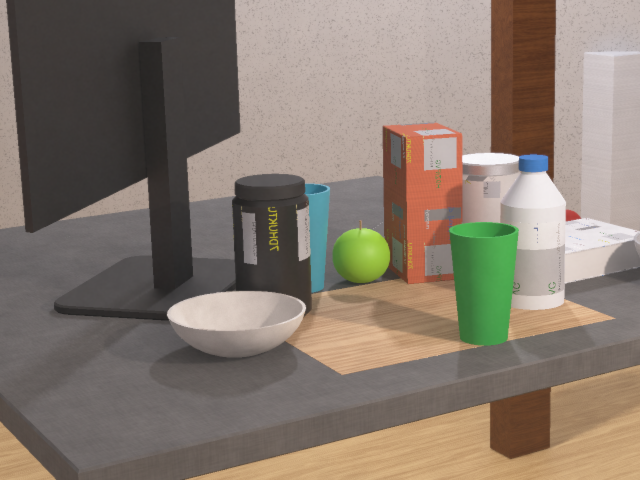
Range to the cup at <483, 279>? Close to 123 cm.
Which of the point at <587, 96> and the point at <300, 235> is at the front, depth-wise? That's the point at <300, 235>.
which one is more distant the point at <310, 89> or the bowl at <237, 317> The point at <310, 89> is the more distant one.
